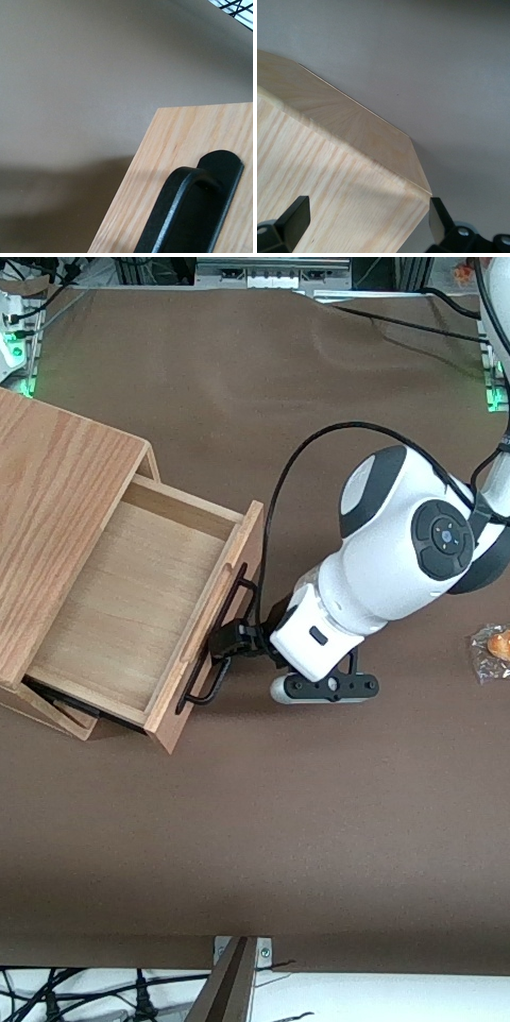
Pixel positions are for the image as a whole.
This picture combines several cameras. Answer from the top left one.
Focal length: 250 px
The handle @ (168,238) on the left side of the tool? no
